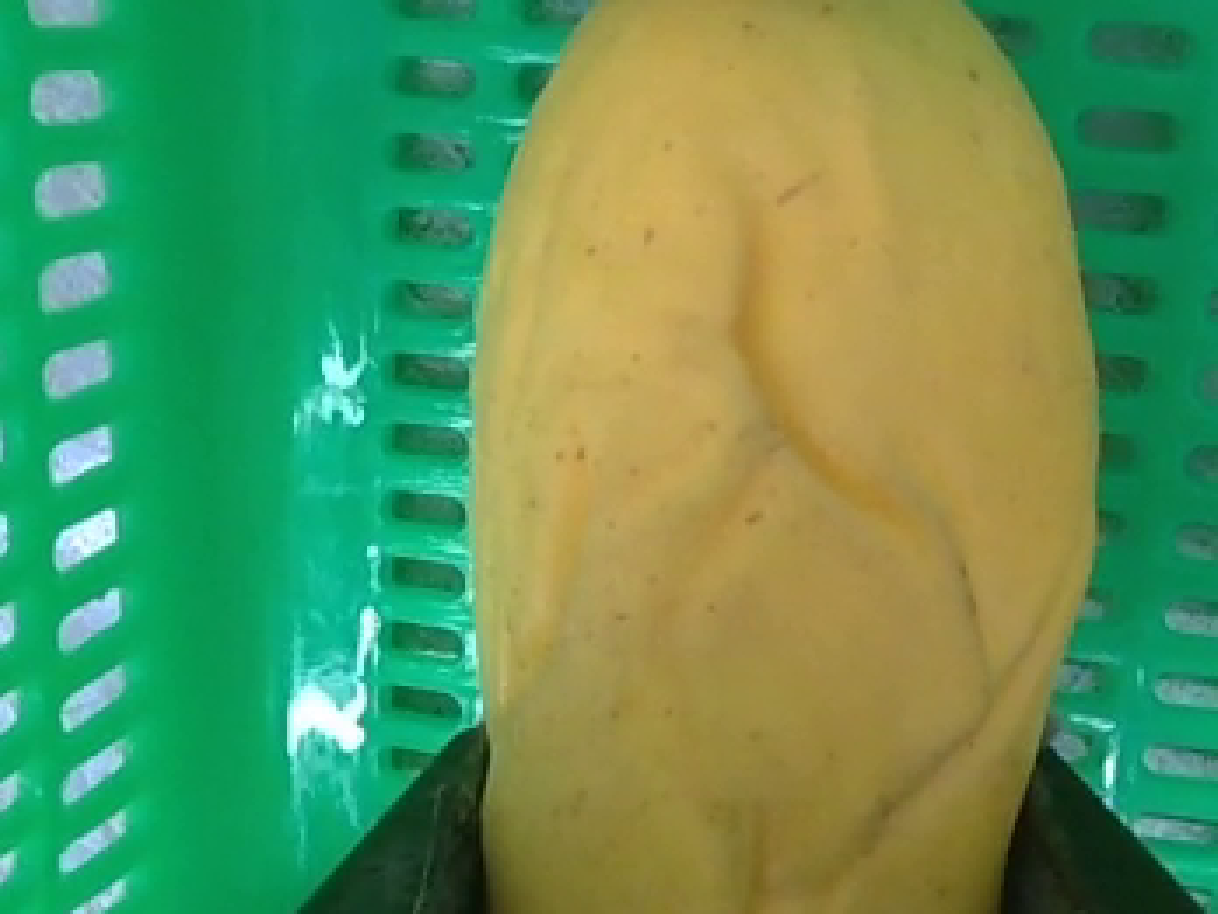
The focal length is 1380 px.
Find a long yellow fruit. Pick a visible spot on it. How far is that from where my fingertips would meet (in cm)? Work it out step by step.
Where the fingertips would meet: pixel (742, 796), depth ≈ 9.5 cm
Long yellow fruit: pixel (789, 365), depth ≈ 7.5 cm
Forward = object depth − fingertip depth = 7.5 − 9.5 = -2.0 cm
Right of the fingertips ≈ 0.2 cm
Down from the fingertips ≈ -3.1 cm
Total distance = √(forward² + right² + down²) = √((-2.0)² + 0.2² + (-3.1)²) = 3.7 cm
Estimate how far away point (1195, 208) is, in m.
0.108
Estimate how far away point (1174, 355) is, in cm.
11.1
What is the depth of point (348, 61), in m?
0.120
